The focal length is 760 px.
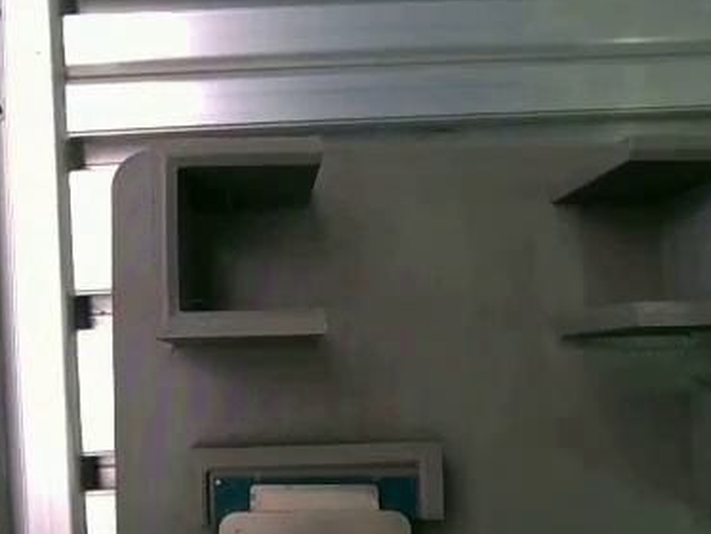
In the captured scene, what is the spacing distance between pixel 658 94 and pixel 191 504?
6.22 inches

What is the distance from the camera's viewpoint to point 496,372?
0.187 meters

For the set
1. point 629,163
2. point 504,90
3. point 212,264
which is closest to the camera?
point 629,163

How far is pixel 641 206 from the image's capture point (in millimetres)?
197

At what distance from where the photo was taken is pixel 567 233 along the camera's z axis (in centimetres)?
19.4

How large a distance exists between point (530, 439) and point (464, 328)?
3.2 cm

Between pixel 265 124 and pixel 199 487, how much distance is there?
3.61 inches

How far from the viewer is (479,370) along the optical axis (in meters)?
0.187

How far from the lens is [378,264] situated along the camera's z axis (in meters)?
0.188

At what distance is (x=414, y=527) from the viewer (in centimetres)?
18.0

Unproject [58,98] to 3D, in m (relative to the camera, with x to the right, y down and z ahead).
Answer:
(-0.075, -0.043, 0.188)

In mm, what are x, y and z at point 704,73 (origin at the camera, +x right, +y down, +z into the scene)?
(91, -50, 213)

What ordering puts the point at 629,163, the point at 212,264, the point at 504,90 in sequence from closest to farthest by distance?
the point at 629,163 < the point at 212,264 < the point at 504,90

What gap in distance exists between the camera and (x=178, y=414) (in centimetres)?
17.6

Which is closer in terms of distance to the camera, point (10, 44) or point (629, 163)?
point (629, 163)

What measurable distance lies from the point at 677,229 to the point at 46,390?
0.158m

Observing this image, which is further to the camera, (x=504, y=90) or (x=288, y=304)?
(x=504, y=90)

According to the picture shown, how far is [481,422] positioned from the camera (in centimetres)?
18.6

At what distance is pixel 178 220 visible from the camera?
143mm

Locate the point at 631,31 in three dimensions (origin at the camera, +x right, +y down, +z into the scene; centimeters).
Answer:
(7.2, -6.1, 21.1)

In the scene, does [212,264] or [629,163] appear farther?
[212,264]

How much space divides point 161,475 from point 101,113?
92 millimetres

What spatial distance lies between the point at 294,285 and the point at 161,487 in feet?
0.191
